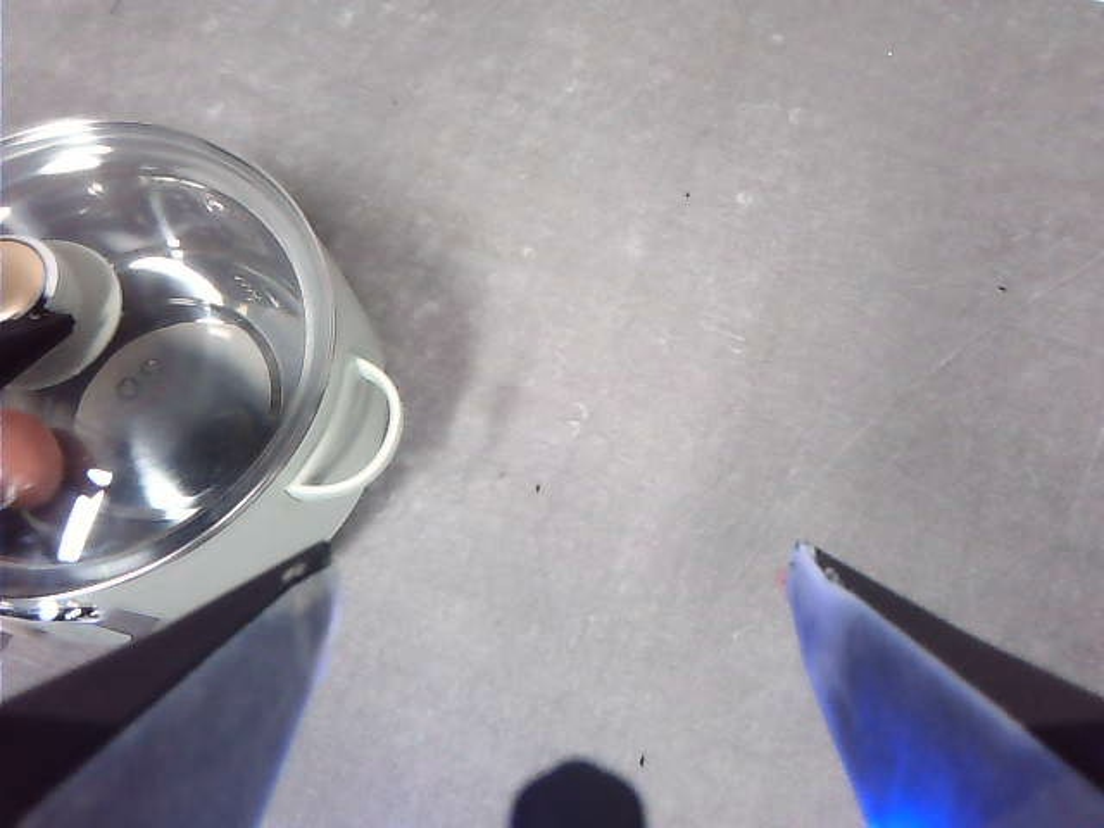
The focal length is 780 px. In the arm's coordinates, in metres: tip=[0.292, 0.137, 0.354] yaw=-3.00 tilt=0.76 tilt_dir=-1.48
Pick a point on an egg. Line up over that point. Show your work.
Egg: at (26, 459)
Spot straight below the gripper: (528, 681)
Error right in the image ≈ -0.260 m
Error up in the image ≈ 0.099 m
Image right, in the arm's axes = (cos(yaw), sin(yaw)) = (cos(-3.00), sin(-3.00)) = (-0.990, -0.141)
Image up, in the arm's axes = (-sin(yaw), cos(yaw)) = (0.141, -0.990)
Move = error right × image right + error up × image up = -0.260 × (-0.990, -0.141) + 0.099 × (0.141, -0.990) = (0.271, -0.061) m
New position = tip + move = (0.292, 0.137) + (0.271, -0.061) = (0.563, 0.076) m
Length of the move = √(0.271² + (-0.061)²) = 0.278 m
Already lined up (within 0.02 m)? 0.278 ≥ 0.02, so no
